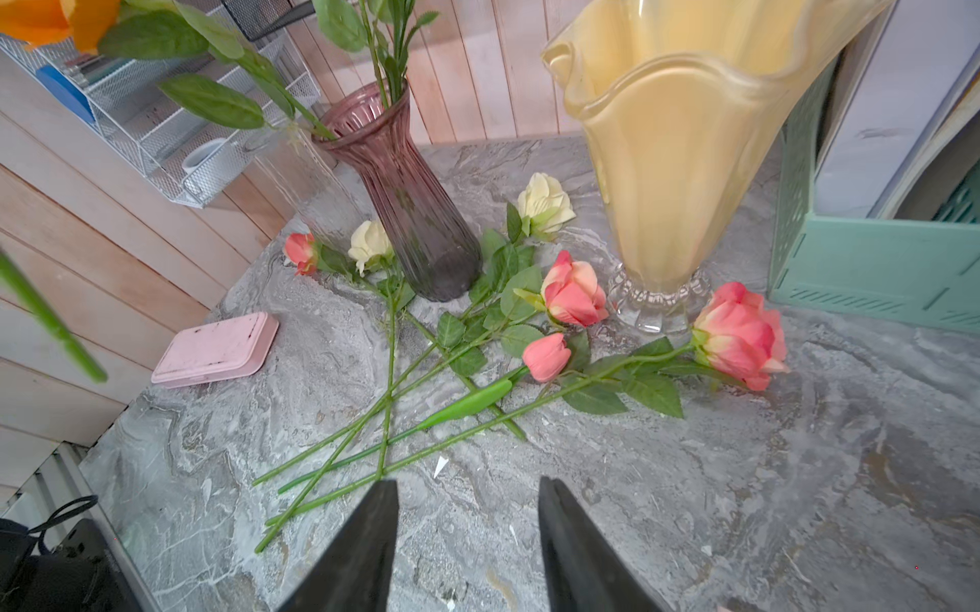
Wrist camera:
The gripper-frame move from the fingertips to the marble at 801,498 is 0.220 meters right, 0.124 meters down and 0.089 meters forward.
Moving straight along its axis, the tool tip reaches the level of the purple vase at 434,240 after 0.304 meters.
The left-right offset of the large rose at 740,340 with respect to the end effector is 0.192 meters right.
